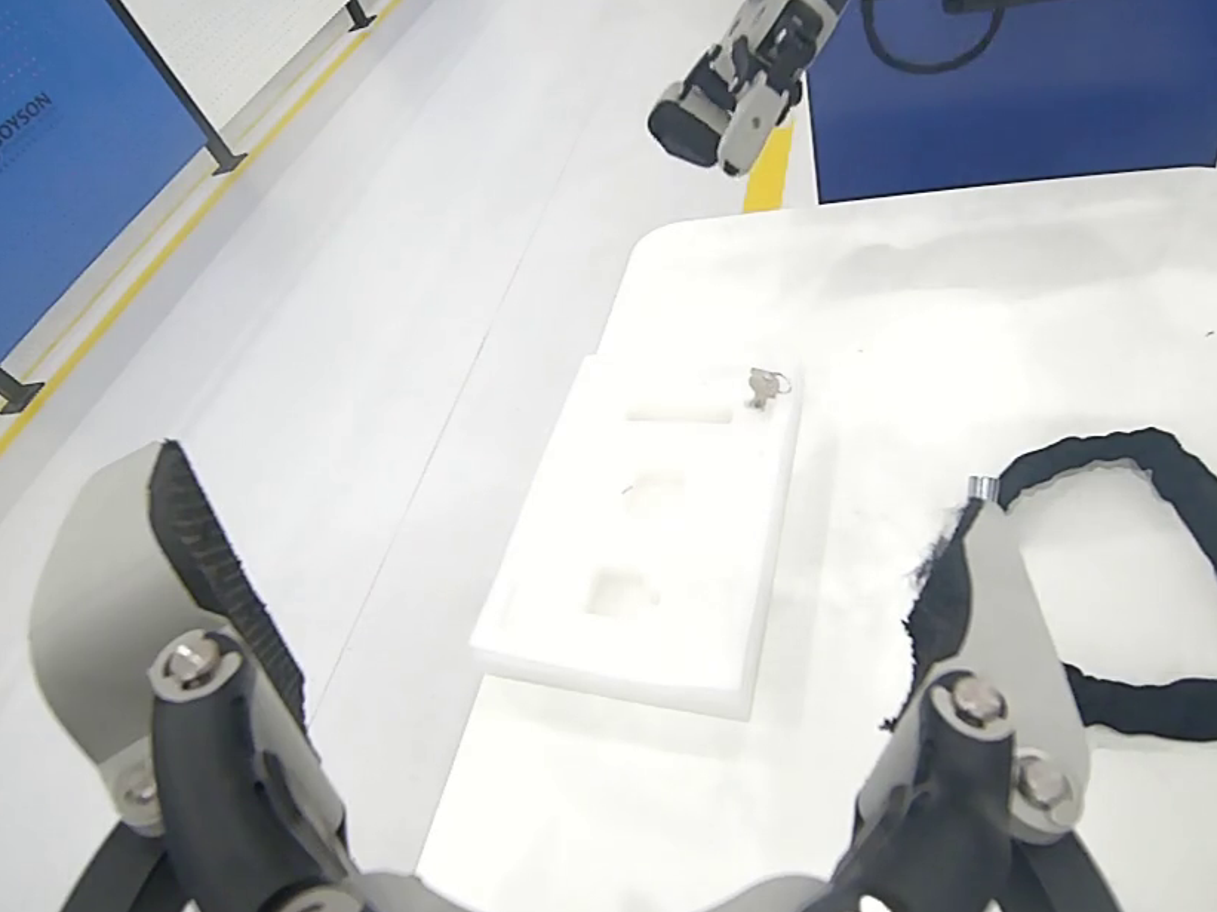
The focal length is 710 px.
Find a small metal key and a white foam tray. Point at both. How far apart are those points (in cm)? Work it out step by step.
Small metal key: at (767, 393), depth ≈ 58.9 cm
White foam tray: at (641, 549), depth ≈ 53.7 cm
Gap in the image plane ≈ 16.4 cm
Depth gap = 58.9 - 53.7 = 5.2 cm
Total distance = √(gap in the image plane² + depth gap²) = √(16.4² + 5.2²) = 17.2 cm
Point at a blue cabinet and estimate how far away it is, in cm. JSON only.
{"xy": [1025, 48], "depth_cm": 65.9}
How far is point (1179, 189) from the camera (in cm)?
63.2
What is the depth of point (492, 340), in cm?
183.1
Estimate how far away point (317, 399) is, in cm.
191.1
